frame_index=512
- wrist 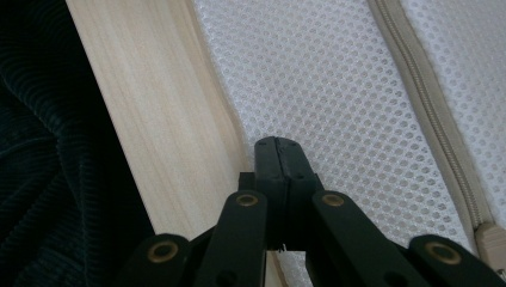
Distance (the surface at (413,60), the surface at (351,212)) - 0.08 m
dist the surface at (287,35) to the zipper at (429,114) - 0.07 m
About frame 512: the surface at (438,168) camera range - 0.11 m
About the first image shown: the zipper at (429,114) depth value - 0.11 m
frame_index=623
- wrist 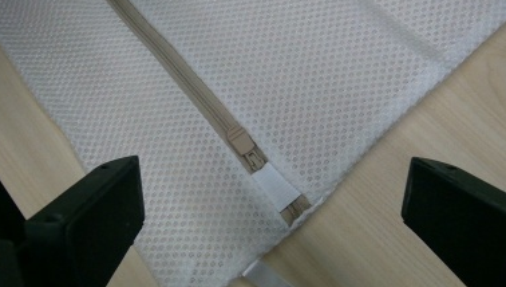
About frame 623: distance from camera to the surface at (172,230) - 0.16 m
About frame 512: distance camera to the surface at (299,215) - 0.07 m
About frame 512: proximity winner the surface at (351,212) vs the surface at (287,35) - the surface at (351,212)
